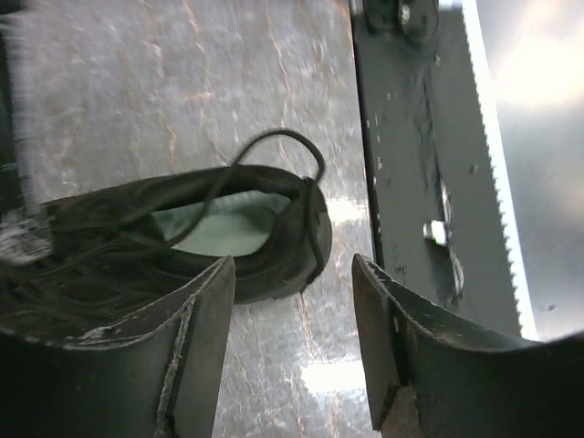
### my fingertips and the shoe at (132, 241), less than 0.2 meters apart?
Yep

